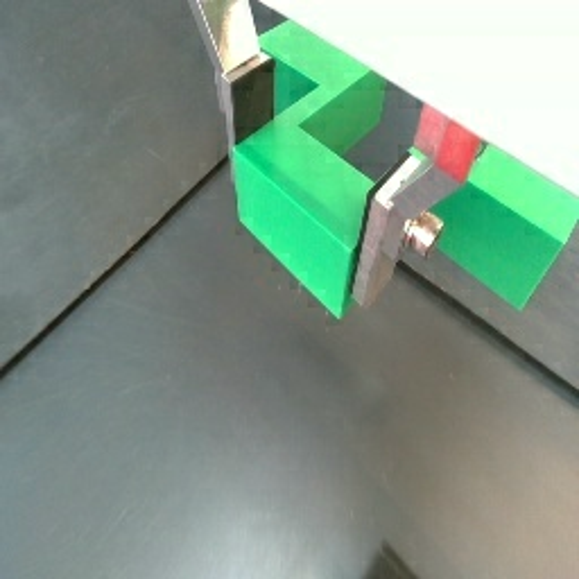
Which one's nearer, the spot at pixel (500, 96) or the spot at pixel (32, 437)?
Answer:
spot at pixel (500, 96)
Which one's nearer, the spot at pixel (543, 236) or the spot at pixel (247, 528)?
Answer:
spot at pixel (543, 236)
Which one's nearer, the spot at pixel (322, 351) or the spot at pixel (182, 150)?
Answer:
spot at pixel (322, 351)
distance from camera to the spot at pixel (159, 383) (millimeters)? A rough figure will do.
Answer:
270
Not the pixel distance, the real one: how far is the spot at pixel (182, 150) from the spot at pixel (543, 236) (millimeters)? A rough figure will do.
Answer:
306
